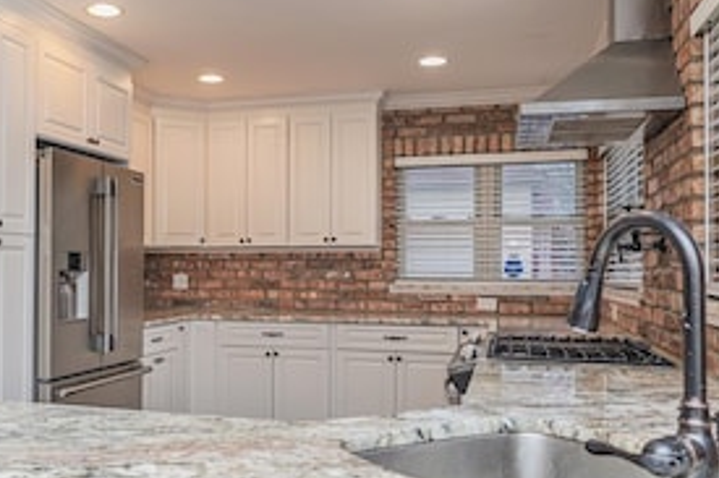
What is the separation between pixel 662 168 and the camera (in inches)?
122

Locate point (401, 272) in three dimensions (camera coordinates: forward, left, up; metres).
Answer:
(5.69, -0.27, -0.25)

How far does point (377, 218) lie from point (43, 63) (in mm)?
2540

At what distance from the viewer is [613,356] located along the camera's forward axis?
2.69m

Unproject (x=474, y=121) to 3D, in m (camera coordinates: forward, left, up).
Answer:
(5.63, -0.76, 0.80)

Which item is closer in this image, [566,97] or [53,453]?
[53,453]

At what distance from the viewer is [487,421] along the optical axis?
4.83ft

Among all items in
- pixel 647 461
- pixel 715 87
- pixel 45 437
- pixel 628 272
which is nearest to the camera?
pixel 647 461

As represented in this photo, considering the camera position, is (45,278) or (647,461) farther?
(45,278)

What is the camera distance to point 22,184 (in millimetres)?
3417

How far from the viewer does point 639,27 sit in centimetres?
310

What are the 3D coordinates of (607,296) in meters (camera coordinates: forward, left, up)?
(4.32, -1.27, -0.31)

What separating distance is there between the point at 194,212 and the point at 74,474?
4.66m

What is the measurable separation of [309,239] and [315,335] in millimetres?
695

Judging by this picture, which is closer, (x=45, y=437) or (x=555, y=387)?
(x=45, y=437)

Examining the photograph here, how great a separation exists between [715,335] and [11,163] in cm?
279

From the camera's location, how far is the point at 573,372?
7.77ft

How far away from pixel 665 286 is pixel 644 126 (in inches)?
28.7

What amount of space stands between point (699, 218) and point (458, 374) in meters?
0.87

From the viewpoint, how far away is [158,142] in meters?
5.49

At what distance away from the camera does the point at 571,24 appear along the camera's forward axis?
159 inches

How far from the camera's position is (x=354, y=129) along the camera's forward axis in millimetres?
5415

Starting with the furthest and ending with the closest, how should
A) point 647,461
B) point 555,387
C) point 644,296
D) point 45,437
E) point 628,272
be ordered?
point 628,272 → point 644,296 → point 555,387 → point 45,437 → point 647,461
